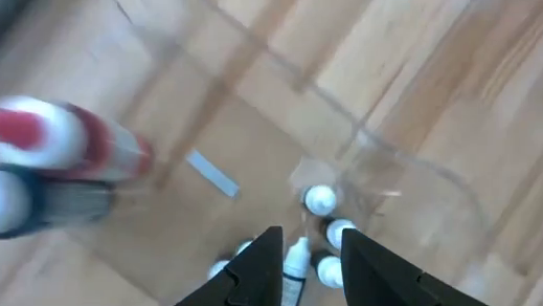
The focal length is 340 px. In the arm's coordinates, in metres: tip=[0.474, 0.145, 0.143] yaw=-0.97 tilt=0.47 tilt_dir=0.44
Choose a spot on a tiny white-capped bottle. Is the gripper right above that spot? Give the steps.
Tiny white-capped bottle: at (320, 200)
Where the gripper would land: (287, 234)
Offset right in the image ≈ 0.016 m
Offset up in the image ≈ 0.019 m
Image right, in the arm's axes = (cos(yaw), sin(yaw)) = (cos(-0.97), sin(-0.97)) = (0.565, -0.825)
Image up, in the arm's axes = (-sin(yaw), cos(yaw)) = (0.825, 0.565)
Move = offset right * image right + offset up * image up = 0.016 * (0.565, -0.825) + 0.019 * (0.825, 0.565) = (0.025, -0.002) m
Target = tip + move = (0.474, 0.145) + (0.025, -0.002) = (0.499, 0.143) m
Length of the move = sqrt(0.025^2 + (-0.002)^2) = 0.025 m
Lined up (within 0.02 m)? 0.025 >= 0.02, so no
